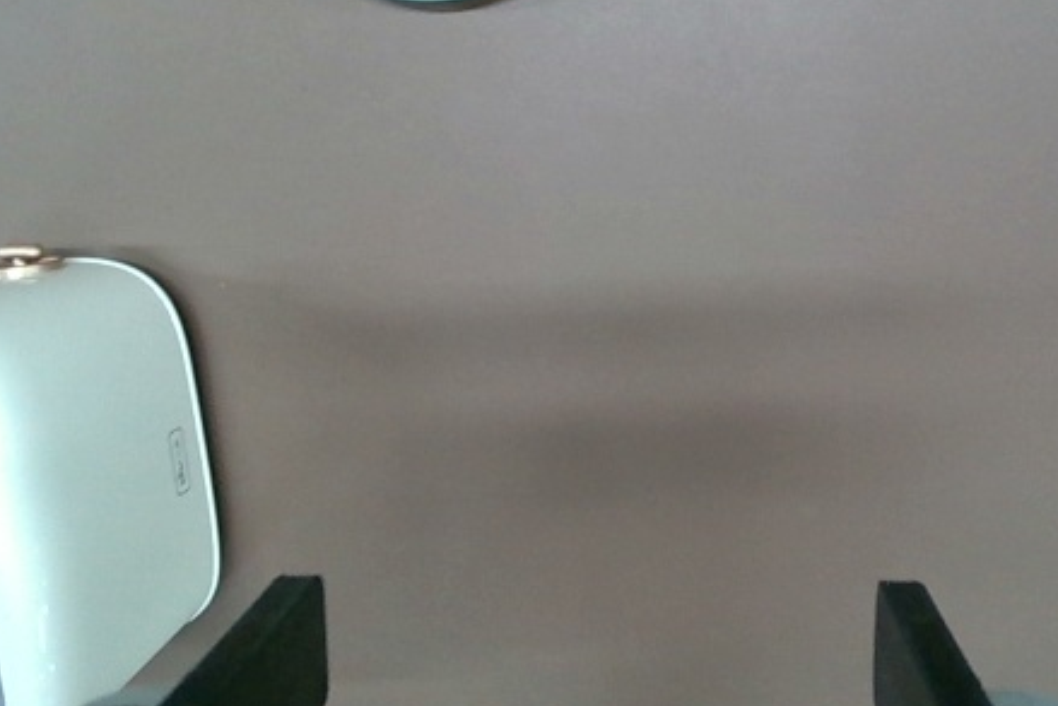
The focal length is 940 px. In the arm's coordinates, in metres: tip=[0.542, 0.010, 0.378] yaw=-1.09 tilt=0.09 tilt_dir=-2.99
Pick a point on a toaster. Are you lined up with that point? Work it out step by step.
Toaster: pixel (54, 540)
Where the gripper would land: (664, 240)
Offset right in the picture ≈ -0.275 m
Offset up in the picture ≈ -0.108 m
Picture right, in the arm's axes = (cos(yaw), sin(yaw)) = (cos(-1.09), sin(-1.09)) = (0.462, -0.887)
Picture up, in the arm's axes = (-sin(yaw), cos(yaw)) = (0.887, 0.462)
Move = offset right * picture right + offset up * picture up = -0.275 * (0.462, -0.887) + (-0.108) * (0.887, 0.462) = (-0.223, 0.194) m
Goal = tip + move = (0.542, 0.010) + (-0.223, 0.194) = (0.319, 0.204) m
Distance to move = sqrt((-0.223)^2 + 0.194^2) = 0.296 m
Lined up (within 0.02 m)? 0.296 >= 0.02, so no
